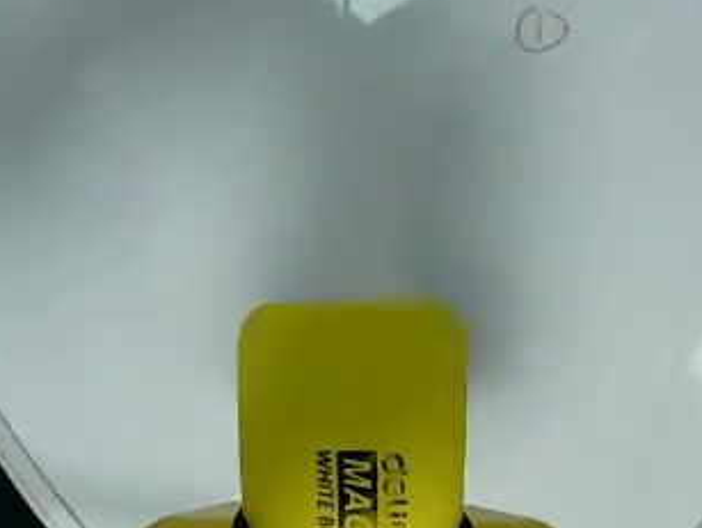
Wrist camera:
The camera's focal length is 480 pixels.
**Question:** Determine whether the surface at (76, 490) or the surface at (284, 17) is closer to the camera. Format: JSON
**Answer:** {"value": "surface at (76, 490)"}

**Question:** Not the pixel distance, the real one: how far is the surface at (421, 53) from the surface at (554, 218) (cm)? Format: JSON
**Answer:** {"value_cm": 10.1}

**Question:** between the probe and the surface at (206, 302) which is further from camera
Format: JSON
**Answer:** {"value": null}

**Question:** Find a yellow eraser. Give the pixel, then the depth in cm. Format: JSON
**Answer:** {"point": [351, 476], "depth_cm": 9.7}

